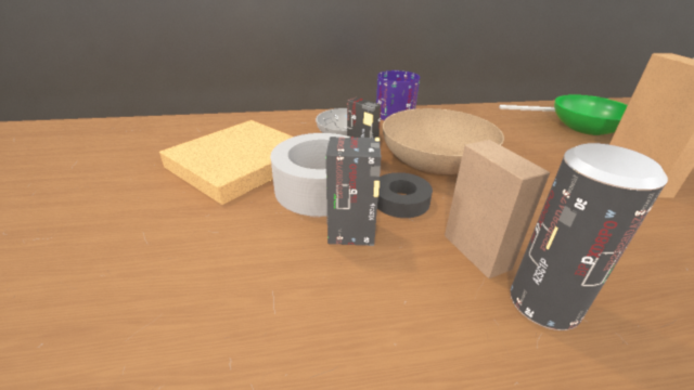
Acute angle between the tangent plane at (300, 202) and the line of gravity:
0 degrees
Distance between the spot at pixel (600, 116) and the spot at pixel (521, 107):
12.8 cm
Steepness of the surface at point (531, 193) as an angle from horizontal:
90 degrees
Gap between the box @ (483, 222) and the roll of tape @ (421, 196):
3.9 cm
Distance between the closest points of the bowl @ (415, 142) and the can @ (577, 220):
14.5 cm
